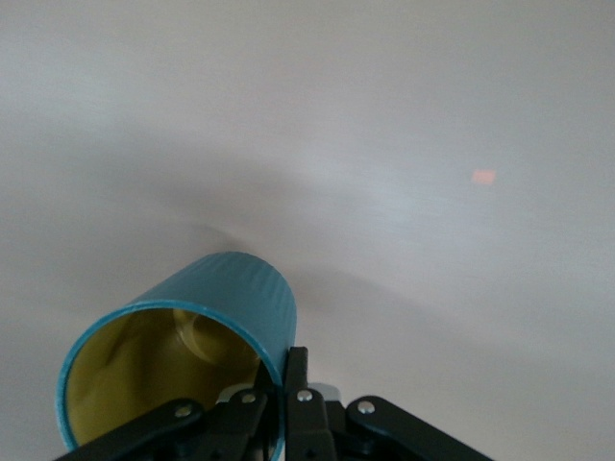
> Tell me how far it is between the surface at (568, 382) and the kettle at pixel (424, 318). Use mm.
This image doesn't seem to have a kettle in it.
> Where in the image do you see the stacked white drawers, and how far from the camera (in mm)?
This photo doesn't show any stacked white drawers.
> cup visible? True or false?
true
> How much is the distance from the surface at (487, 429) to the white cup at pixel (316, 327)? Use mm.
This image doesn't seem to have a white cup in it.
